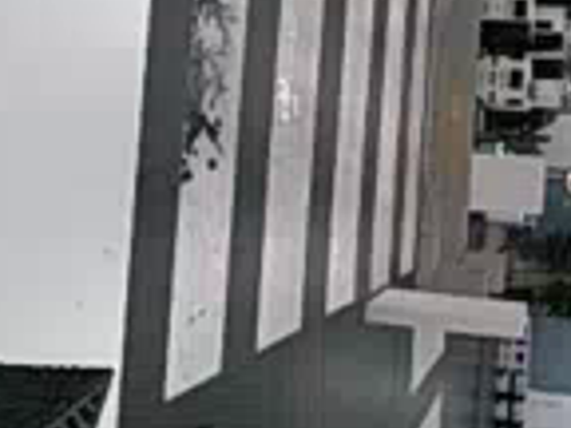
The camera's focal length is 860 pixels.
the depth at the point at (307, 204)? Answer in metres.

~3.693m

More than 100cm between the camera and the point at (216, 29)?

Yes

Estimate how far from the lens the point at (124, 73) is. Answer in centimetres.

~63.8cm

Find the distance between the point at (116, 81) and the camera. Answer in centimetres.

~62.7cm

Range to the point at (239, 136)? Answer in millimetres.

~2907mm

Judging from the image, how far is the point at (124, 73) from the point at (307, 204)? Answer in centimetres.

~306.3cm

